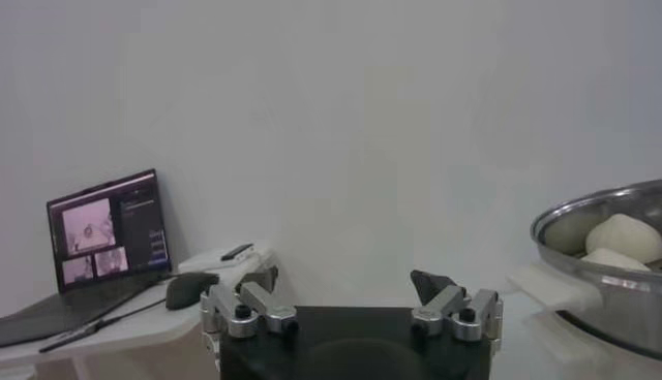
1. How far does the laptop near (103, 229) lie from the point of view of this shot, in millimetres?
Its depth is about 858 mm.
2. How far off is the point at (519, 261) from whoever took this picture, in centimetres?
The depth is 67.2 cm.
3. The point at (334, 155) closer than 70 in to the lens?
yes
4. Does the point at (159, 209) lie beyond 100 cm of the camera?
no
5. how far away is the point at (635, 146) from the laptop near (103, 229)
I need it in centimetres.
Around 116.2 cm.
